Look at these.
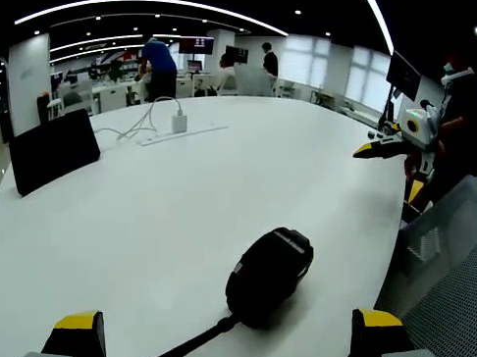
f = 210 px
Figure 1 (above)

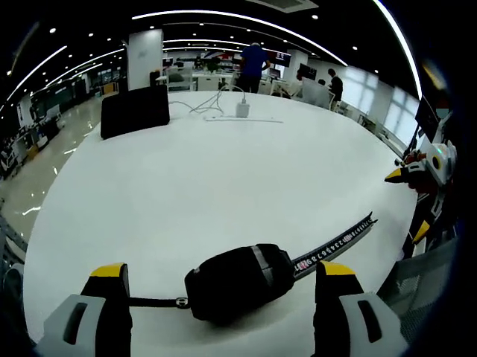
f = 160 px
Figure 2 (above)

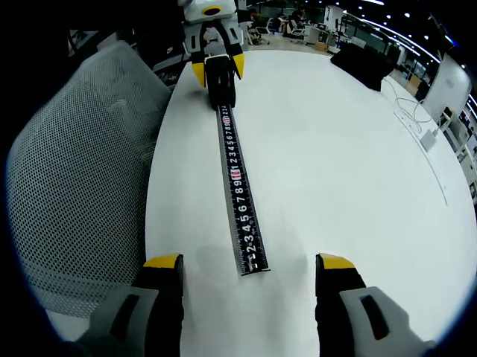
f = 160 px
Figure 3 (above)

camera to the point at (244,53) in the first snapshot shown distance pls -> Around 350.0 cm.
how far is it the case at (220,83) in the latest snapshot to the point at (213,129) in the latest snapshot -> approx 7.5 cm
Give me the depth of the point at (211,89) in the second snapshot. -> 267.7 cm from the camera.
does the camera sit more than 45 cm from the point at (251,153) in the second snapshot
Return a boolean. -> false
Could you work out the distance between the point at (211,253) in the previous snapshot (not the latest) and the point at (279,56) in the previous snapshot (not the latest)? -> 388.9 cm or so.
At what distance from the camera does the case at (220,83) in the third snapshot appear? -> Maybe 20.9 cm.
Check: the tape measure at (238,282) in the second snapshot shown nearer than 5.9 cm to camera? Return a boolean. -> false
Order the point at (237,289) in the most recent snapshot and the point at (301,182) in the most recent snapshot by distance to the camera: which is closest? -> The point at (237,289) in the most recent snapshot, by the look of it.
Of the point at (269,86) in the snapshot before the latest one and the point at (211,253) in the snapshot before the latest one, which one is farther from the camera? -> the point at (269,86) in the snapshot before the latest one
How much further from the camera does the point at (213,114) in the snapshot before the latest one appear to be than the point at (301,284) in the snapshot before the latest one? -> 37.0 cm farther.
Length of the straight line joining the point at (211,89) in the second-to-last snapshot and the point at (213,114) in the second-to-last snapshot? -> I get 275.0 cm.
